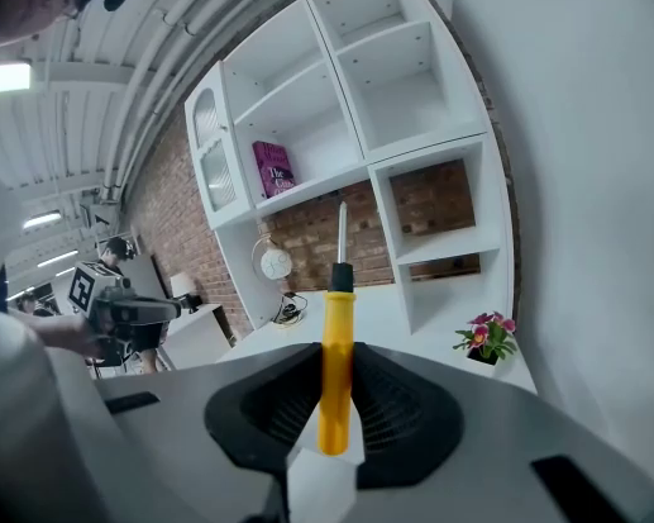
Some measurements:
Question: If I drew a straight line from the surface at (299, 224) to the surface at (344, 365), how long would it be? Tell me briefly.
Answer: I get 90.4 cm.

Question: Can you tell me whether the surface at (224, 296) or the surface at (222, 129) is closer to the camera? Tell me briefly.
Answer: The surface at (222, 129) is closer.

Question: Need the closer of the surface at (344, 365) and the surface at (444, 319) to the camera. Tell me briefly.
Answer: The surface at (344, 365), I think.

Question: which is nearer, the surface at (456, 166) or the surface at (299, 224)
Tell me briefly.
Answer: I'd say the surface at (456, 166).

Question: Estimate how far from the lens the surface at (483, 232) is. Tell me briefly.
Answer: That's 45.1 cm.

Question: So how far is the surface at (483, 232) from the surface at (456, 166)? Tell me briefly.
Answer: Estimated: 28.8 cm.

